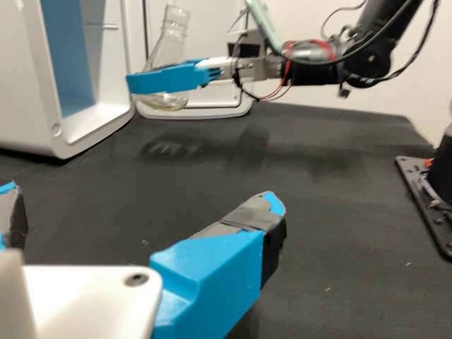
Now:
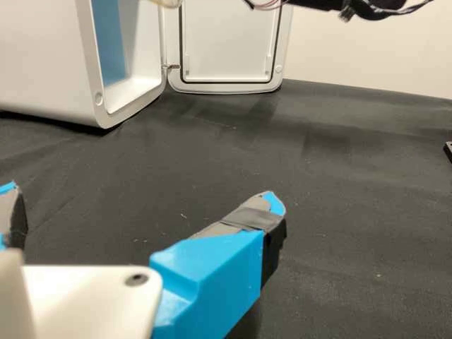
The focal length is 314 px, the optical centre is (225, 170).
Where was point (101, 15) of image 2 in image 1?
[66, 47]
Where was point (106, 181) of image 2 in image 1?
[61, 212]
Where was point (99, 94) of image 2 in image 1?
[57, 125]
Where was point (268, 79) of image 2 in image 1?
[237, 103]
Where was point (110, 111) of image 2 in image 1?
[70, 141]
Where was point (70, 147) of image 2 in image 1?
[28, 179]
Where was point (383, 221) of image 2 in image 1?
[341, 238]
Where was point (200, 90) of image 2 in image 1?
[169, 115]
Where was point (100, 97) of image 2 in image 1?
[58, 128]
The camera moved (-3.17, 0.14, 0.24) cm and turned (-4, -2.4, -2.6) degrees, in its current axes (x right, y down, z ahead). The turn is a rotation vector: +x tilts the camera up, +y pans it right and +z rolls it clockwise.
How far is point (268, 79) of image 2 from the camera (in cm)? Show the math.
In image 1: (237, 103)
Lens distortion: small
Corrected for the turn = (237, 103) rotated by (4, 2.4, 2.6) degrees = (254, 80)
Parallax in x = 254 - 268 = -14 px
Pixels from centre = 254 - 225 = 29 px
Depth = (focal length * move right - pixels from centre * move ahead) / parallax = (314 * (-3.17) - 29 * 0.24) / (-14) = (-995.38 - 6.96) / (-14) = -1002.34 / (-14) = 71.6 cm
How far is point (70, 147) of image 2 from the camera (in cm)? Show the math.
In image 1: (28, 179)
Lens distortion: too large to triangulate
Depth by eye ≈ 42.0 cm
